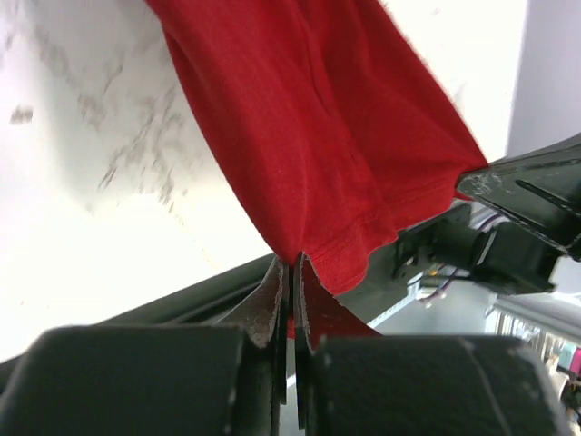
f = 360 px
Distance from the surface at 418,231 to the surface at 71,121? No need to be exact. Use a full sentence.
The direct distance between the surface at 71,121 and the surface at 418,231 works out to 0.41 meters.

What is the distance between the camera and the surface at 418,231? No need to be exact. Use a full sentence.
The range from the camera to the surface at 418,231 is 0.48 meters.

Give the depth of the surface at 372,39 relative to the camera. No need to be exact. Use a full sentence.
From where the picture was taken, the surface at 372,39 is about 0.26 meters away.

